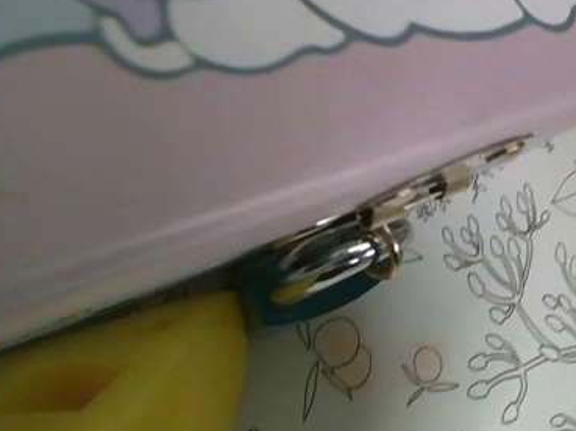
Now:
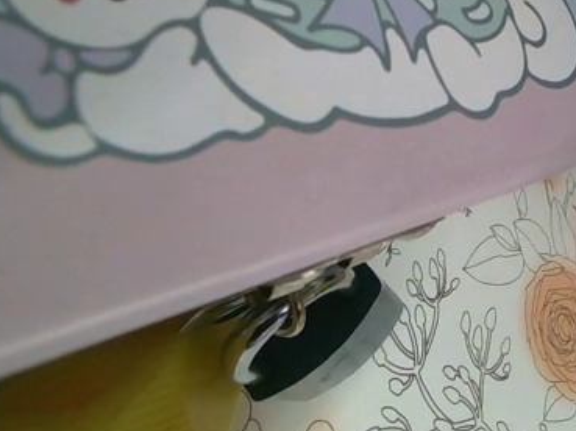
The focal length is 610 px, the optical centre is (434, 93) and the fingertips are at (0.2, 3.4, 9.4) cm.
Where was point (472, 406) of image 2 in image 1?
out of view
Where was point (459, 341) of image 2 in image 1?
[556, 271]
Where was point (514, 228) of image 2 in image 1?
out of view
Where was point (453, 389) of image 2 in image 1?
[555, 317]
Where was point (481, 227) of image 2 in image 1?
[566, 161]
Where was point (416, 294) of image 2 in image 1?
[506, 228]
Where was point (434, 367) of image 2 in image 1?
[534, 297]
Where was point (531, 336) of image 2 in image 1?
out of view
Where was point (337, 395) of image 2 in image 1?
[440, 324]
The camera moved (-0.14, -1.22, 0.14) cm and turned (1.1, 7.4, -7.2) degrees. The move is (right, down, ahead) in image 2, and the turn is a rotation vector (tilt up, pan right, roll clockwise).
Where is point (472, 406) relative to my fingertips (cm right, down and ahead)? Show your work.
Match in image 1: out of view, so can't triangulate
Depth ≈ 14.7 cm
Right of the camera = (x - centre x) · depth / focal length = (472 - 434) · 14.7 / 610 = 0.9 cm
Down from the camera = (y - centre y) · depth / focal length = (406 - 93) · 14.7 / 610 = 7.5 cm
From the fingertips = (right, down, depth) - fingertips = (0.9, 7.5, 14.7) - (0.2, 3.4, 9.4) = (0.7, 4.1, 5.3) cm
Between the fingers? no
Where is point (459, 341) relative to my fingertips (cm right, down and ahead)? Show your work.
Match in image 1: (556, 271)
Lens distortion: small
With the camera's turn undone = (556, 271) rotated by (-1.1, -7.4, 7.2) degrees = (453, 290)
Parallax in y = 290 - 341 = -51 px
Pixels from centre = 290 - 93 = 197 px
Depth = (focal length · move down - pixels from centre · move ahead) / parallax = (610 · (-1.22) - 197 · 0.14) / (-51) = (-744.2 - 27.58) / (-51) = -771.78 / (-51) = 15.1 cm
Right of the camera = (x - centre x) · depth / focal length = (459 - 434) · 15.1 / 610 = 0.6 cm
Down from the camera = (y - centre y) · depth / focal length = (341 - 93) · 15.1 / 610 = 6.1 cm
From the fingertips = (right, down, depth) - fingertips = (0.6, 6.1, 15.1) - (0.2, 3.4, 9.4) = (0.4, 2.7, 5.7) cm
Between the fingers? no
